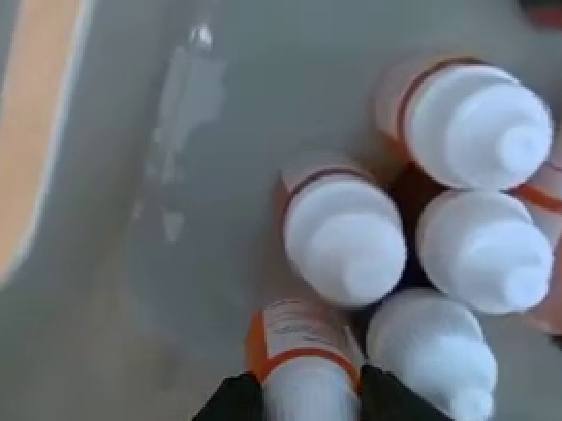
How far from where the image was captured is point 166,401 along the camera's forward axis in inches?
5.79

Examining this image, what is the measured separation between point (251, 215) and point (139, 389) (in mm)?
47

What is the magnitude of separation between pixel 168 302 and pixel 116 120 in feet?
0.137

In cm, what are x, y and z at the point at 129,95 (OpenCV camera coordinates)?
(-2.9, -2.1, 12.7)

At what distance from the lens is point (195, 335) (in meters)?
0.147

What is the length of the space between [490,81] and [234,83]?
0.159 ft

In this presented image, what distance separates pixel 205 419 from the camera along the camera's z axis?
0.274 ft

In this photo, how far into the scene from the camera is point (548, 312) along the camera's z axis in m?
0.131

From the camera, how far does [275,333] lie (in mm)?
119

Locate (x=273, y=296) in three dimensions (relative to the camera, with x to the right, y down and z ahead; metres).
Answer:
(-0.002, 0.019, 0.145)

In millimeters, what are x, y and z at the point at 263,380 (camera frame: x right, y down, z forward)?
(-3, 26, 100)

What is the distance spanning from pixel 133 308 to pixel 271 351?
0.045 meters

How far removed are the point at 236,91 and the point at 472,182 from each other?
4.9 cm

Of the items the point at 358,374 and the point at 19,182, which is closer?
the point at 358,374

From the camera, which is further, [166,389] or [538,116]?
[166,389]

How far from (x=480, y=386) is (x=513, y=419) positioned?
0.047 m

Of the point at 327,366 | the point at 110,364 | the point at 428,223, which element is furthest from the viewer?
the point at 110,364

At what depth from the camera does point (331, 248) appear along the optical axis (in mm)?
116

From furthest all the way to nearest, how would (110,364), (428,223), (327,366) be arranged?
(110,364) → (428,223) → (327,366)

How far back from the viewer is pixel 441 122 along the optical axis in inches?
4.66

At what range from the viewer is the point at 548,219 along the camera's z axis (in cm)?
12.6

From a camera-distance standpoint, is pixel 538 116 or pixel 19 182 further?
pixel 19 182

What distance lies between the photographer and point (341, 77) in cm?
13.7
